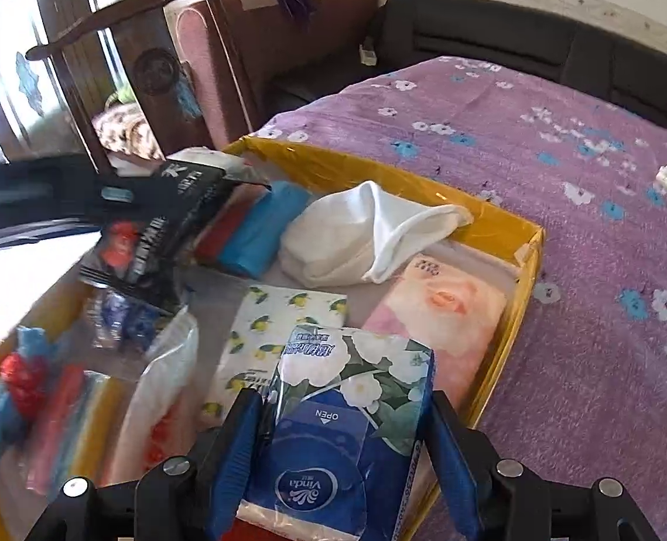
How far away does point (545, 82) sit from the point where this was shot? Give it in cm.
The depth of point (545, 82) is 46.7 cm.
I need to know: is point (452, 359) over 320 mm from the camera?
nope
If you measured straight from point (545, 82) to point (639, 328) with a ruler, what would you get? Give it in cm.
The Euclidean distance from point (545, 82) to point (639, 328) measures 49.4 cm.
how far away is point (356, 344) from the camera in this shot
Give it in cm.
The distance between the lens and point (356, 344) is 11.8 cm.
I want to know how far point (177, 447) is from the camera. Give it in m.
The estimated depth of point (177, 447) from the camera is 0.125 m.
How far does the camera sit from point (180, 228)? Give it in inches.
The camera sees point (180, 228) at a depth of 7.0 in.
